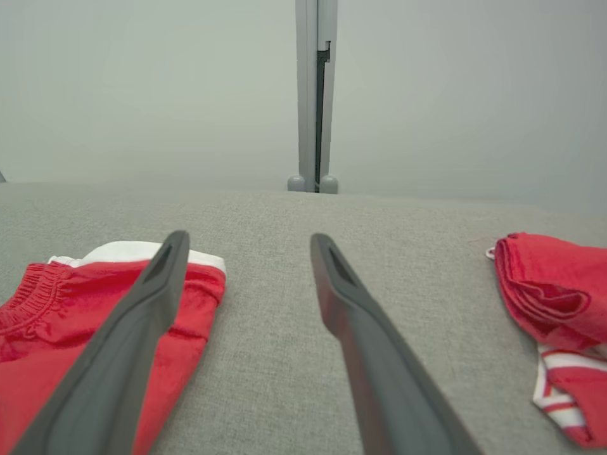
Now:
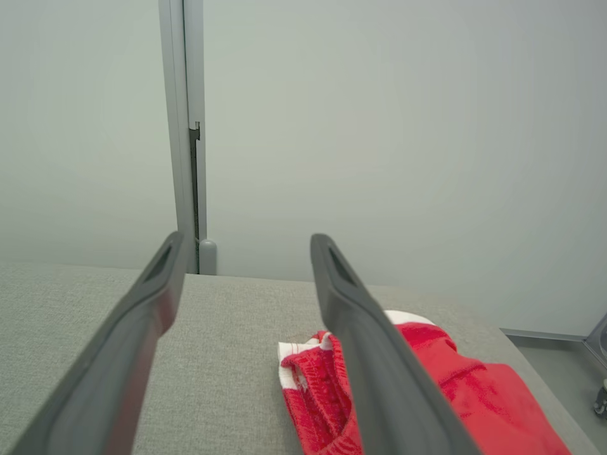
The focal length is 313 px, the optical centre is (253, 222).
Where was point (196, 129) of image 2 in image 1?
[325, 50]
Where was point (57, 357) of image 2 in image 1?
[235, 244]
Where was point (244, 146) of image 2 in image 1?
[379, 62]
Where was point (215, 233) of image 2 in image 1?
[336, 168]
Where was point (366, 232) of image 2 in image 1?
[519, 160]
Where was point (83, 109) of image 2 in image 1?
[213, 40]
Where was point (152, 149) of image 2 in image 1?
[278, 77]
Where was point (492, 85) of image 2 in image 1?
out of view
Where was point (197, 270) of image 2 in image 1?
hidden
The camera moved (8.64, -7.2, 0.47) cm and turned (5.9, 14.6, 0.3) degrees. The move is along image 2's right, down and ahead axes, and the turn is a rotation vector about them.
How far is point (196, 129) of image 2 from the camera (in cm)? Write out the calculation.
Same point in image 1: (325, 50)
Lens distortion: small
Without the rotation = (325, 50) rotated by (-5.9, -14.6, -0.3) degrees = (242, 93)
Disparity in x = 242 - 196 = 46 px
Pixels from centre = 242 - 253 = -11 px
Depth = (focal length * move right - pixels from centre * move ahead) / disparity = (313 * 8.64 - (-11) * 0.47) / 46 = (2704.32 - (-5.17)) / 46 = 2709.49 / 46 = 58.9 cm
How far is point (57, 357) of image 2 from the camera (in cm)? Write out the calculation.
Same point in image 1: (235, 244)
Lens distortion: small
Without the rotation = (235, 244) rotated by (-5.9, -14.6, -0.3) degrees = (151, 279)
Disparity in x = 151 - 57 = 94 px
Pixels from centre = 151 - 253 = -102 px
Depth = (focal length * move right - pixels from centre * move ahead) / disparity = (313 * 8.64 - (-102) * 0.47) / 94 = (2704.32 - (-47.94)) / 94 = 2752.26 / 94 = 29.3 cm
